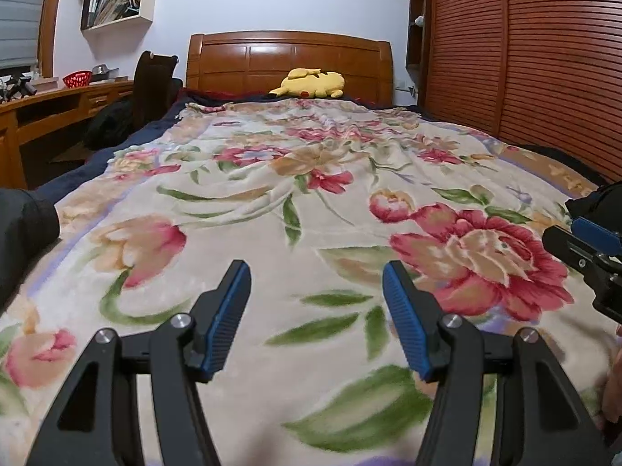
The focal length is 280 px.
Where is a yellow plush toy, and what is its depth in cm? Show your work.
Location: (304, 82)
Edge pixels: (281, 82), (344, 84)
Span in pixels = sqrt((344 - 281)^2 + (84 - 82)^2) = 63 px
Actual span ≈ 39.0 cm
Depth = focal length * actual span / span in pixels = 280 * 39.0 / 63 = 173.3 cm
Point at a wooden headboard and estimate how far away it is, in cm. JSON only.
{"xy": [241, 62], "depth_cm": 167.9}
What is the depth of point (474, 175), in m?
0.594
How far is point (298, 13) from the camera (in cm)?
169.8
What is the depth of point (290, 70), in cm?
173.8
